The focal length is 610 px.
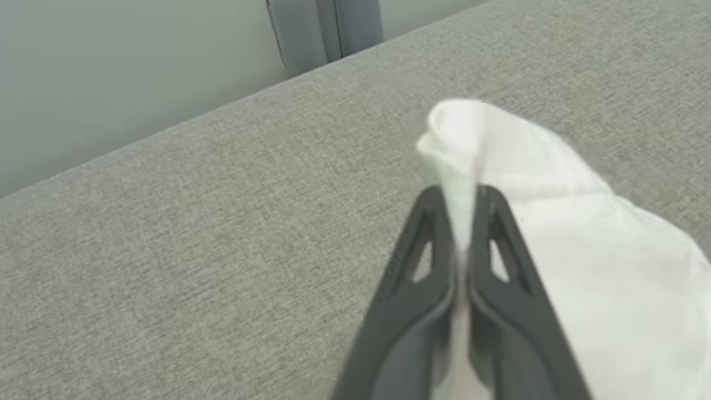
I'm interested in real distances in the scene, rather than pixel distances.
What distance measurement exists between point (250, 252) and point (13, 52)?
13.69 inches

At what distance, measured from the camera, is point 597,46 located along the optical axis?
0.889 ft

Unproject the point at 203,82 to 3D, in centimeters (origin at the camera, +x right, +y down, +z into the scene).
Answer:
(-13.3, -10.8, 56.2)

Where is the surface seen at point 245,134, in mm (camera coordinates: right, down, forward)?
(-45, -29, 265)

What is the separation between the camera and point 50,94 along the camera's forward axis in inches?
19.87

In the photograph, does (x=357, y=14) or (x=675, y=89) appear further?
(x=357, y=14)

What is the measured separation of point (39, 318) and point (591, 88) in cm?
23.0

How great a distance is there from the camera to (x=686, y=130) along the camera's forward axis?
9.05 inches

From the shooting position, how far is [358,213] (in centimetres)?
22.7

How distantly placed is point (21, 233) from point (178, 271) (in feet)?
0.230

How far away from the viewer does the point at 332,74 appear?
289 mm

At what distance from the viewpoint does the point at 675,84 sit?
0.247 metres

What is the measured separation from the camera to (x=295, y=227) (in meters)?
0.228

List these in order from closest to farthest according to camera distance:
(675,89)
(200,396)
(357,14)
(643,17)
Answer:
(200,396)
(675,89)
(643,17)
(357,14)

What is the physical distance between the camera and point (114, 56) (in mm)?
507

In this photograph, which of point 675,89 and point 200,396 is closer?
point 200,396

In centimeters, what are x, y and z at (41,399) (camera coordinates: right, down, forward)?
(-9.5, 6.1, 20.1)

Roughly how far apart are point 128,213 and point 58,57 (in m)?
0.301

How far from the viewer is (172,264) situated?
0.225m

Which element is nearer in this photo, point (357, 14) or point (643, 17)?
point (643, 17)

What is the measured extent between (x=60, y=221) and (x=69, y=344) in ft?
0.187

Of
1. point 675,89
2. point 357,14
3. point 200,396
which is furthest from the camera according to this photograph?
point 357,14

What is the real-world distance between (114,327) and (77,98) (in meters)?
0.359
